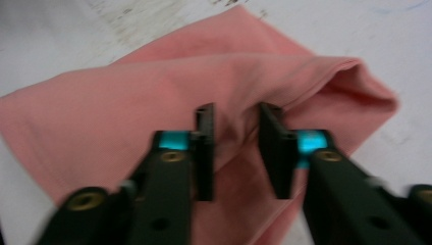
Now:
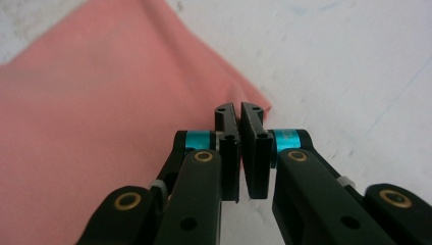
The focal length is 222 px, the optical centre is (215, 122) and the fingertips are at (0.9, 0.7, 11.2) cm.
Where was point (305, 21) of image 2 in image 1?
[393, 19]
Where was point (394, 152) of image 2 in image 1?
out of view
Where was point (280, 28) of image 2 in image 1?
[366, 27]
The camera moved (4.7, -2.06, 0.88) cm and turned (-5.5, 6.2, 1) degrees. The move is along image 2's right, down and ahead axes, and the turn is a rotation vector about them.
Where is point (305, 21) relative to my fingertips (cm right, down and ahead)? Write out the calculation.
In image 1: (393, 19)
Lens distortion: small
With the camera's turn undone = (393, 19) rotated by (5.5, -6.2, -1) degrees = (362, -2)
Shift in x = 362 - 305 = 57 px
Pixels from centre = 362 - 215 = 147 px
Depth = (focal length * move right - pixels from centre * move ahead) / shift = (222 * 4.7 - 147 * 0.88) / 57 = (1043.4 - 129.36) / 57 = 914.04 / 57 = 16.0 cm
Right of the camera = (x - centre x) * depth / focal length = (305 - 215) * 16.0 / 222 = 6.5 cm
Down from the camera = (y - centre y) * depth / focal length = (21 - 122) * 16.0 / 222 = -7.3 cm
From the fingertips = (right, down, depth) - fingertips = (6.5, -7.3, 16.0) - (0.9, 0.7, 11.2) = (5.6, -8.0, 4.8) cm
Would the fingertips close on that exact spot? no
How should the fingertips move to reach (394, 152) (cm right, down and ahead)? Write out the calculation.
In image 1: out of view, so can't triangulate
Depth by eye ≈ 12.9 cm
Right of the camera = (x - centre x) * depth / focal length = (394 - 215) * 12.9 / 222 = 10.4 cm
Down from the camera = (y - centre y) * depth / focal length = (152 - 122) * 12.9 / 222 = 1.7 cm
From the fingertips = (right, down, depth) - fingertips = (10.4, 1.7, 12.9) - (0.9, 0.7, 11.2) = (9.5, 1.0, 1.7) cm
Would the fingertips close on that exact spot? no
